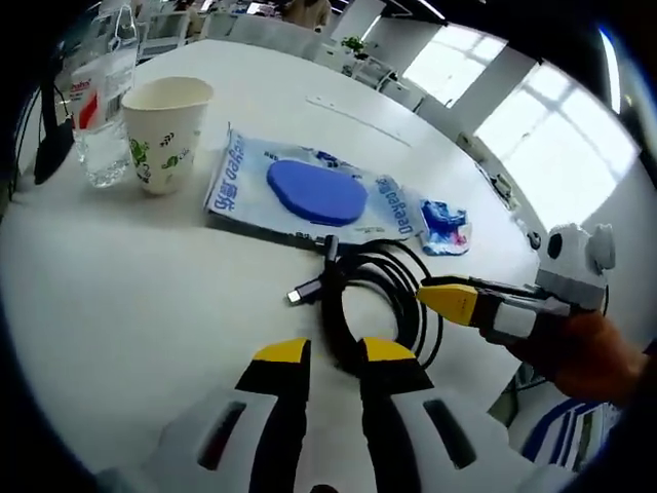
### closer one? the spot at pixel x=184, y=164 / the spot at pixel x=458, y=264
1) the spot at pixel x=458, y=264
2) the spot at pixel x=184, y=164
2

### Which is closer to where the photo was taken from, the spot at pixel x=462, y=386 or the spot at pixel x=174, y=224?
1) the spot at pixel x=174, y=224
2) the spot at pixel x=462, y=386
1

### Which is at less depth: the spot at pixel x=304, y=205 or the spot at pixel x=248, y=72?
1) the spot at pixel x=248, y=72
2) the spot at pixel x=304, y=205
2

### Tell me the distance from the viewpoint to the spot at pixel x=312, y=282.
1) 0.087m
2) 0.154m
2

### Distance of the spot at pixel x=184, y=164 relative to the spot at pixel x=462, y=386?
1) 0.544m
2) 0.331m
2

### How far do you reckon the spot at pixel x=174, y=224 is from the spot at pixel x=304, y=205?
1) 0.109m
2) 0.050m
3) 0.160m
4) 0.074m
1

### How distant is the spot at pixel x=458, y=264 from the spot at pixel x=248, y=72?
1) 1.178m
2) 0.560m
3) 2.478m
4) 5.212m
2

